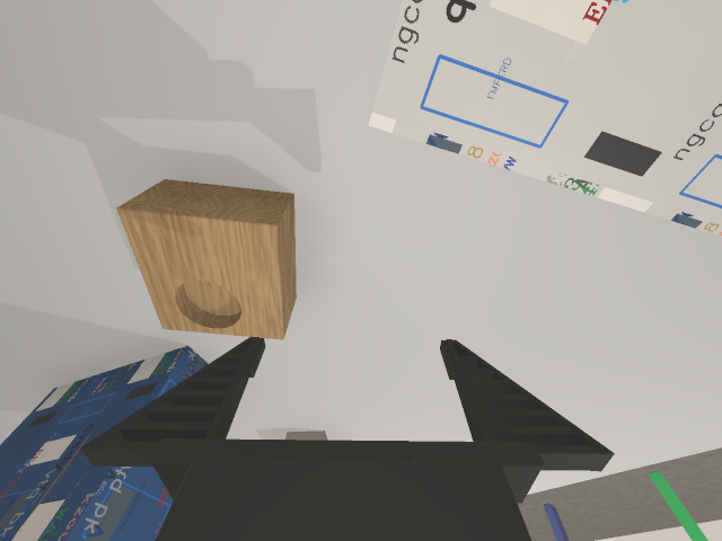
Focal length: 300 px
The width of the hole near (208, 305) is 3.8 centimeters.
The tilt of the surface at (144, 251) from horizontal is 0°.
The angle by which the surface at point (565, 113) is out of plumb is 90°.
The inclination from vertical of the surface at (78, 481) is 0°.
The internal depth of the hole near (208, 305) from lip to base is 1.1 centimeters.
